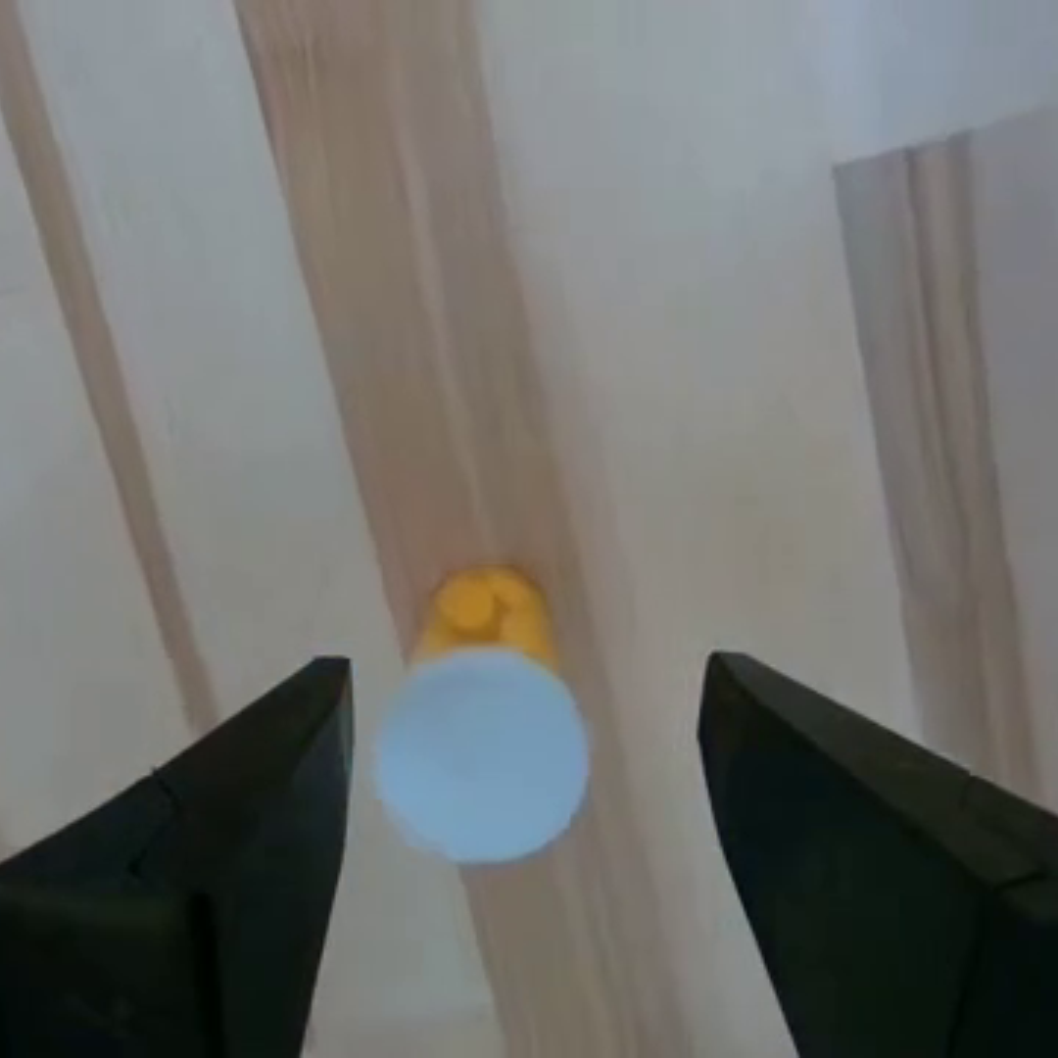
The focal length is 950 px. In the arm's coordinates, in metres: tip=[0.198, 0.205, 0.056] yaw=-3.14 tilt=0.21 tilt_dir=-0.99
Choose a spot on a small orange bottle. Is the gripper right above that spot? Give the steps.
Small orange bottle: at (483, 745)
Going straight down, the gripper lands at: (535, 678)
Gap right in the picture ≈ -0.006 m
Gap up in the picture ≈ -0.009 m
Picture right, in the arm's axes = (cos(yaw), sin(yaw)) = (cos(-3.14), sin(-3.14)) = (-1.000, -0.002)
Picture up, in the arm's axes = (-sin(yaw), cos(yaw)) = (0.002, -1.000)
Move = gap right × picture right + gap up × picture up = -0.006 × (-1.000, -0.002) + (-0.009) × (0.002, -1.000) = (0.006, 0.009) m
Goal = tip + move = (0.198, 0.205) + (0.006, 0.009) = (0.204, 0.214) m
Length of the move = √(0.006² + 0.009²) = 0.011 m
Lined up (within 0.02 m)? 0.011 < 0.02, so yes
